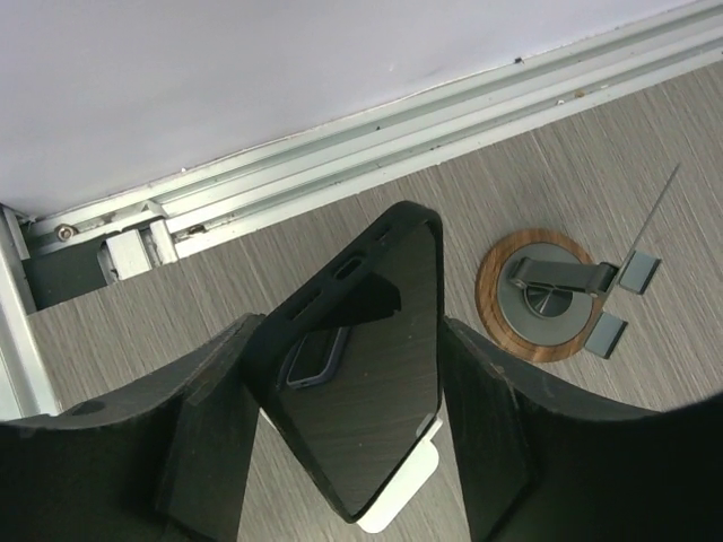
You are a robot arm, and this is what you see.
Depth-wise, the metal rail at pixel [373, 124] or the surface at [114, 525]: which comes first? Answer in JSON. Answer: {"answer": "surface at [114, 525]"}
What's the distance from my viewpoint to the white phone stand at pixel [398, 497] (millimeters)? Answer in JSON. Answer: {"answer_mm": 274}
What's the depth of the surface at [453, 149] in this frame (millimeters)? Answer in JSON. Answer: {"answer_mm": 325}
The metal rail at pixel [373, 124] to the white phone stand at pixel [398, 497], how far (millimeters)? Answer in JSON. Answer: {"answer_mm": 267}
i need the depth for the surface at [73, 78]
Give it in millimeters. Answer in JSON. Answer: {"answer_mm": 209}
